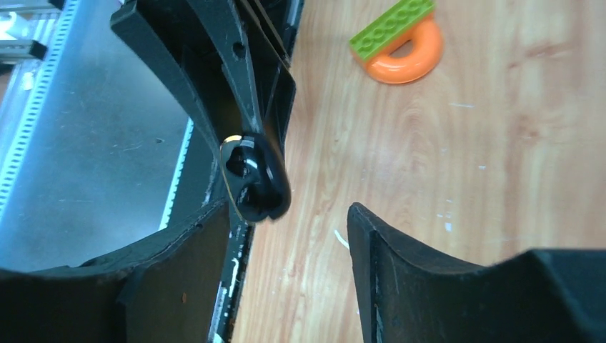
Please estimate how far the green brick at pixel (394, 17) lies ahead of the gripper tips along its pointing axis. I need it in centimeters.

About 27.2 centimeters.

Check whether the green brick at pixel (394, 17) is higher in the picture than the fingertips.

Yep.

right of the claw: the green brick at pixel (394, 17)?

Yep.

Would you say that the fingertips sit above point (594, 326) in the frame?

Yep.

